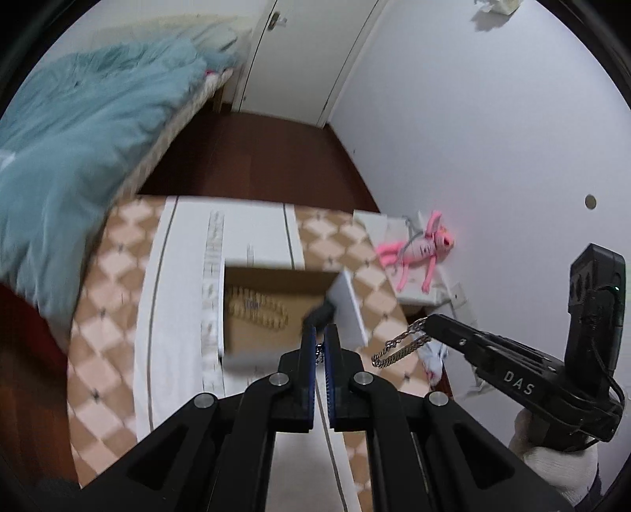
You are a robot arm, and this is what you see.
is the surface at (299, 404) more distant from the lens than the surface at (430, 166)
(yes/no) -> No
is the surface at (348, 111) more distant from the lens than the surface at (400, 111)
(yes/no) -> Yes
is the surface at (377, 290) more distant from the lens than the surface at (332, 181)
(yes/no) -> No
depth of the surface at (213, 320)
Report lengths in centimetres. -> 31.2
Give me the direct distance from the surface at (299, 404) to the surface at (213, 320). Report lengths in centimetres. -> 28.0
What is the Euclidean distance between the surface at (348, 111) and the surface at (377, 290), in centimetres? -> 188.0
